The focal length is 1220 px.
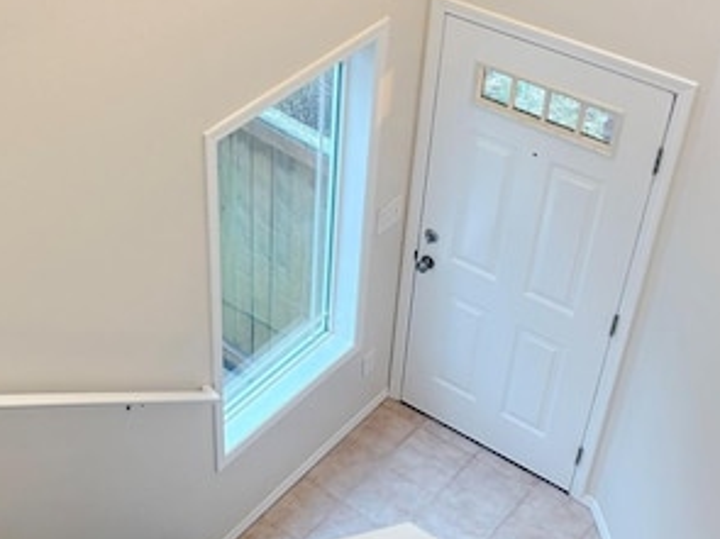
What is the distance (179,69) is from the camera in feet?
13.0

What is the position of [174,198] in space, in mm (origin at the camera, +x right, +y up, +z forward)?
(-643, 246, 4211)

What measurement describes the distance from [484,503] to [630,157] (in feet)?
6.30

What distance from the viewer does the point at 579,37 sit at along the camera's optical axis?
4.98 m

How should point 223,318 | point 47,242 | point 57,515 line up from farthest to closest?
1. point 223,318
2. point 57,515
3. point 47,242

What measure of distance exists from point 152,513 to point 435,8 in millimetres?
2434

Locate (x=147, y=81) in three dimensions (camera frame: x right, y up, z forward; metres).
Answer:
(-0.67, 0.59, 3.84)

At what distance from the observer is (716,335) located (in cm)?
473

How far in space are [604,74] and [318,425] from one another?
7.16 ft

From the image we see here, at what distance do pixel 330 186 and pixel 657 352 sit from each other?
1573 mm

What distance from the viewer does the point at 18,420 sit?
3928 mm

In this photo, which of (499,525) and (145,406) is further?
(499,525)

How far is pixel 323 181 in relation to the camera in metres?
5.47

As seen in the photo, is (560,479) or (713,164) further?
(560,479)

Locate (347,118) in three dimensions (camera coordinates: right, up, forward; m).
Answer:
(-0.06, 0.65, 5.32)

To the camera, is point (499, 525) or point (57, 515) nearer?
point (57, 515)

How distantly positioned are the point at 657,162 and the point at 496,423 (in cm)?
177

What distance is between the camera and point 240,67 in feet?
14.0

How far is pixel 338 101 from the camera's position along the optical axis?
5297mm

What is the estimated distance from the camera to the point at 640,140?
5.04 metres

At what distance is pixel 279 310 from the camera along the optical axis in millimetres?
5615

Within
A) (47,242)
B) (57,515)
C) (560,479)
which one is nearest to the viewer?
(47,242)

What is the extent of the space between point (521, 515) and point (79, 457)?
250 centimetres
